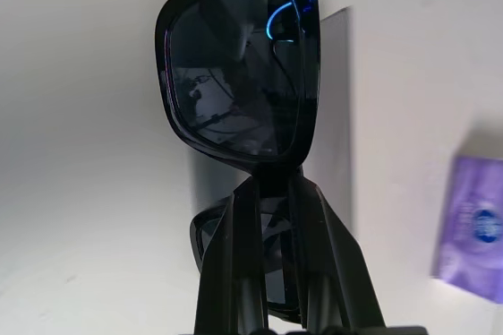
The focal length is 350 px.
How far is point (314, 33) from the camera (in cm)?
10.9
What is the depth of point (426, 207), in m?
0.323
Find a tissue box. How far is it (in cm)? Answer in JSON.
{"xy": [489, 250], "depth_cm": 29.1}
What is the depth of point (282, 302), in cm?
13.1
